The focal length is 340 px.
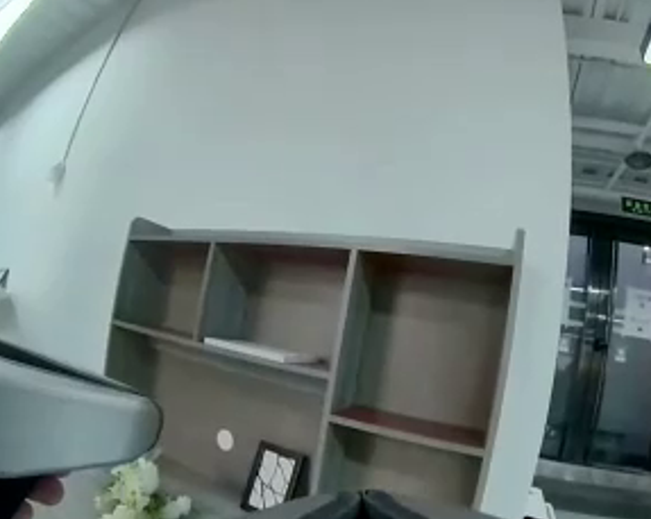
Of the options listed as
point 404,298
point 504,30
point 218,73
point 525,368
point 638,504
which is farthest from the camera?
point 638,504

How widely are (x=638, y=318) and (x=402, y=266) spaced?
11.076 ft

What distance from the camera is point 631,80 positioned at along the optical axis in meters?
1.54

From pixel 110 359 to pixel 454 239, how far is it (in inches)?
33.36

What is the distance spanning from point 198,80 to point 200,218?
0.54m

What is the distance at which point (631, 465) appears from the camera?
206.2 cm

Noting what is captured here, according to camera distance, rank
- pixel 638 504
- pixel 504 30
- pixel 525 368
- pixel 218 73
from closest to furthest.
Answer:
1. pixel 525 368
2. pixel 504 30
3. pixel 218 73
4. pixel 638 504

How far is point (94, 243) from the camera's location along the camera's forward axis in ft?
3.74

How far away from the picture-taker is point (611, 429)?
2273 mm

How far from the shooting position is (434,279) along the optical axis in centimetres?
61.5

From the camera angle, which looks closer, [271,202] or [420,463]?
[420,463]

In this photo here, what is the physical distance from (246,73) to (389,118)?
51.9 cm

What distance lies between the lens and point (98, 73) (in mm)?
1560

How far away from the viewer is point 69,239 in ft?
4.08

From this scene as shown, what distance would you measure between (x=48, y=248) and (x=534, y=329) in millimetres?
1772

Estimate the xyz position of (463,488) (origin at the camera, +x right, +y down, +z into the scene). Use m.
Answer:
(0.241, 0.398, 0.485)

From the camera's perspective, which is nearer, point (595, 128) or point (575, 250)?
point (595, 128)

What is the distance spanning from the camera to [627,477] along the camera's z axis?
1971mm

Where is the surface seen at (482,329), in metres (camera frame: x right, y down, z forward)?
(0.275, 0.118, 0.555)

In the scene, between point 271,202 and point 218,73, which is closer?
point 271,202

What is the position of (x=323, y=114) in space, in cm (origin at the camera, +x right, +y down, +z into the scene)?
(-0.9, -35.6, 83.4)

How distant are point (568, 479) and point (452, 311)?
3.14 m

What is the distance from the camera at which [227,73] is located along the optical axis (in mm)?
1046
